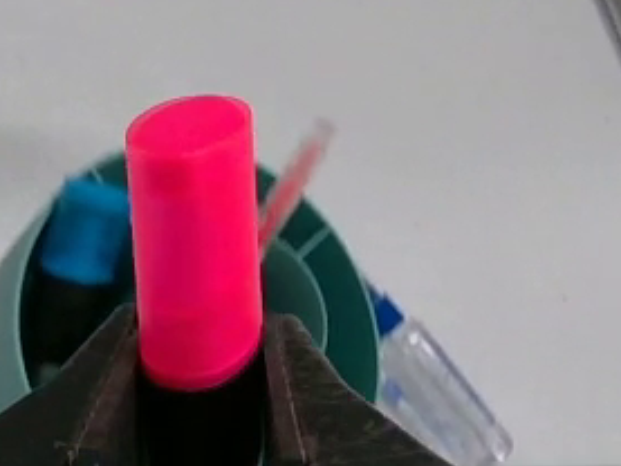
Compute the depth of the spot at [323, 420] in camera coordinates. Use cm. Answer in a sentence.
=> The camera is separated from the spot at [323, 420] by 9.4 cm.
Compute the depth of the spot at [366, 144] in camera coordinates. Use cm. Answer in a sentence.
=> The camera is separated from the spot at [366, 144] by 52.2 cm.
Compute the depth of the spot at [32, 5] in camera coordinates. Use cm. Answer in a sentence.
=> The camera is separated from the spot at [32, 5] by 42.2 cm.
